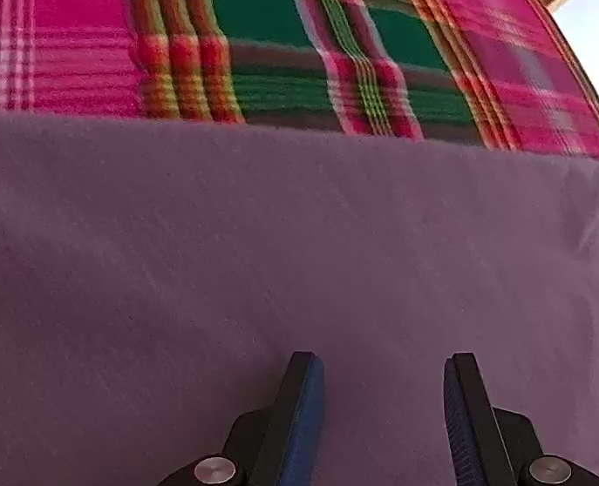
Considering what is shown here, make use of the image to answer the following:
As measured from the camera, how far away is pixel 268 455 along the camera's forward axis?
0.087 meters

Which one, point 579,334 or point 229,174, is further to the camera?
point 579,334

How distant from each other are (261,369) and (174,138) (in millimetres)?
63

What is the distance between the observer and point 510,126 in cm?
23.8

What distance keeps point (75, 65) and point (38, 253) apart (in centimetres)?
6.0

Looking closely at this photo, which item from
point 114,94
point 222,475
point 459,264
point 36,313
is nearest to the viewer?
point 222,475

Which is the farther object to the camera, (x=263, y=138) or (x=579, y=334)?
(x=579, y=334)

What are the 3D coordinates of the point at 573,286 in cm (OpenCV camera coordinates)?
(11.3, 1.9, 20.2)

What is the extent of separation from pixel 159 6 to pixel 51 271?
0.098 m

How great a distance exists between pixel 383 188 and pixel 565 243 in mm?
99

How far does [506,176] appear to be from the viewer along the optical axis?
209 mm

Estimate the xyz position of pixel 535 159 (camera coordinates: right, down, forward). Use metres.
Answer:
(0.107, -0.038, 0.226)

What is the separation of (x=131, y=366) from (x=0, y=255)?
0.037m

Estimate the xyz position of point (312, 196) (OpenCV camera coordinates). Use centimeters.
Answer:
(0.4, -1.3, 15.5)

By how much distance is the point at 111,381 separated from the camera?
0.108 meters

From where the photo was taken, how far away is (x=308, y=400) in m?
0.106

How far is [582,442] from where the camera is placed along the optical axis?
0.550 ft

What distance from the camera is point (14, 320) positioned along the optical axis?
3.99 inches

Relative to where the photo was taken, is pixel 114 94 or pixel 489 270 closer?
pixel 114 94

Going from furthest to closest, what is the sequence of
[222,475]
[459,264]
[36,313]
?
[459,264]
[36,313]
[222,475]

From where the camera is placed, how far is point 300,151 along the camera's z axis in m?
0.159

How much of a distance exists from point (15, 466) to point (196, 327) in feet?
0.175

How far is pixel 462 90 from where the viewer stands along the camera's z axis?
23.0cm
